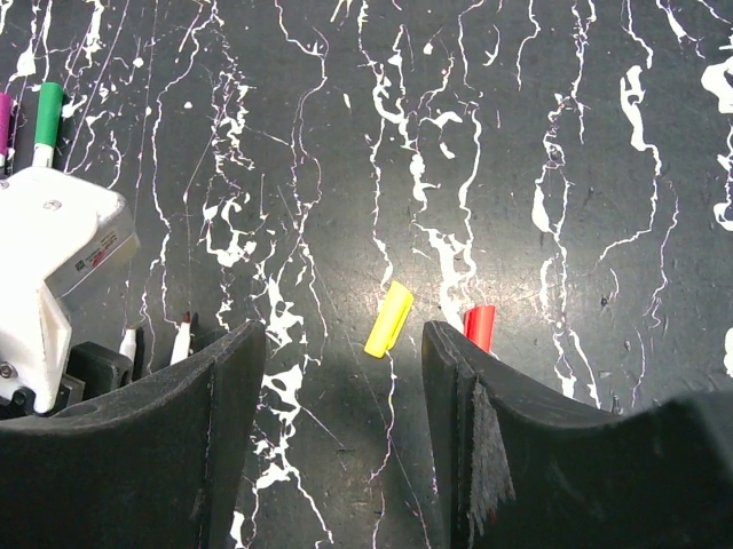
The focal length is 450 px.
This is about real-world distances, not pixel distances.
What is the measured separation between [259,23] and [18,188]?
203 mm

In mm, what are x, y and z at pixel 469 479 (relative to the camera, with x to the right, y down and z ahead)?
(20, 40, 90)

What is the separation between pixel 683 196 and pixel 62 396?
31.1 cm

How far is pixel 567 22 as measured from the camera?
0.270 m

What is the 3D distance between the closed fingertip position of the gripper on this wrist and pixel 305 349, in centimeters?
11.2

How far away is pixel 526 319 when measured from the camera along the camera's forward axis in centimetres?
24.7

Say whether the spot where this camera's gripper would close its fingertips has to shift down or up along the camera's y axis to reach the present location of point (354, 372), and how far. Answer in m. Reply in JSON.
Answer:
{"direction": "down", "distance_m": 0.035}

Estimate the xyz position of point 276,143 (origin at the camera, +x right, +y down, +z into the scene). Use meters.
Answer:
(-0.056, -0.083, 0.275)

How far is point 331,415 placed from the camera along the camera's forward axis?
0.816 ft

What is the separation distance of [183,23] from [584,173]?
0.887 feet

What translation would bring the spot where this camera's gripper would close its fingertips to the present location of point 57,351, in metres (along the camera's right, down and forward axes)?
(-0.096, 0.008, 0.000)

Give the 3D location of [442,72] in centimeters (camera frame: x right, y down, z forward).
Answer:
(4.6, -12.5, 27.2)

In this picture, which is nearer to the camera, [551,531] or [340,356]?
[551,531]

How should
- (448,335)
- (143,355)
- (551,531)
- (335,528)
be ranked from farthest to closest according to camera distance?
(143,355) > (335,528) > (448,335) > (551,531)

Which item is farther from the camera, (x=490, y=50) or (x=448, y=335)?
(x=490, y=50)

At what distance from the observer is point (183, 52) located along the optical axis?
29.0 centimetres

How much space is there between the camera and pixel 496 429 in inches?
2.86

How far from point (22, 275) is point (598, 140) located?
0.916ft

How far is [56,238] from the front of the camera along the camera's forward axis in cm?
14.2

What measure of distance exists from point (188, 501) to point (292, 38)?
282 mm

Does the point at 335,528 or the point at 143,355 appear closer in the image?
the point at 335,528

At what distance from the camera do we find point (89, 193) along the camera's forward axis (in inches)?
5.95

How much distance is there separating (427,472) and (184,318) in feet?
0.527

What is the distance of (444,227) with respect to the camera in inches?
10.17

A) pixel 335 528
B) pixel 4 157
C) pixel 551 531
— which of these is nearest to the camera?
pixel 551 531

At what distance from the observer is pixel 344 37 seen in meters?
0.282

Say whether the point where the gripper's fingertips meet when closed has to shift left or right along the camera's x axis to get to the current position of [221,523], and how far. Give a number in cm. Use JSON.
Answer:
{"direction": "left", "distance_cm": 2.5}
